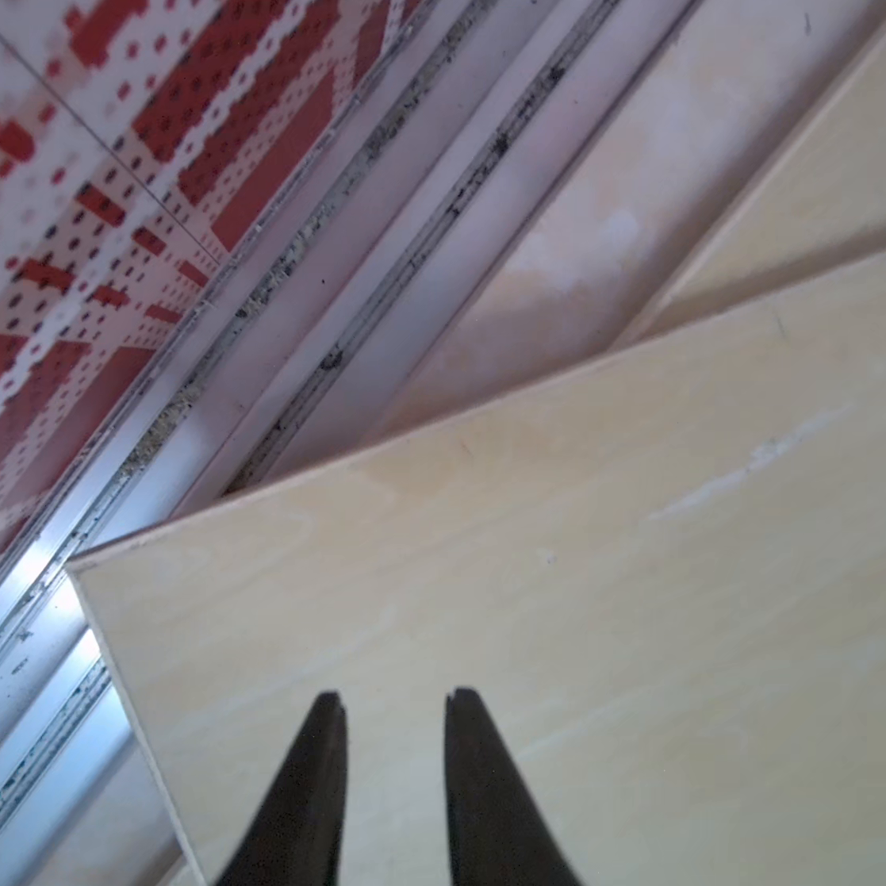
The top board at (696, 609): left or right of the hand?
right
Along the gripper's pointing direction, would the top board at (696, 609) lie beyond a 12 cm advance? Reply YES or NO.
NO
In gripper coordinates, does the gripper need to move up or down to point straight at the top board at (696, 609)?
down
